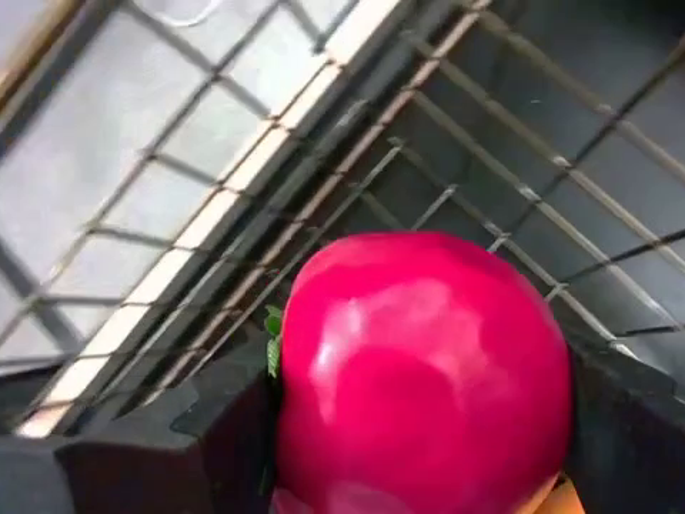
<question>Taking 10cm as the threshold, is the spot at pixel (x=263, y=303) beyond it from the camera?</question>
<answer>Yes.</answer>
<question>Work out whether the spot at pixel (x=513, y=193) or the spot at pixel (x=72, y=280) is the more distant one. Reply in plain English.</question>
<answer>It's the spot at pixel (x=72, y=280).</answer>
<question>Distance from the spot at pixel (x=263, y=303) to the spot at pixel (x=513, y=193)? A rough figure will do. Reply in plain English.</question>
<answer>~11cm</answer>
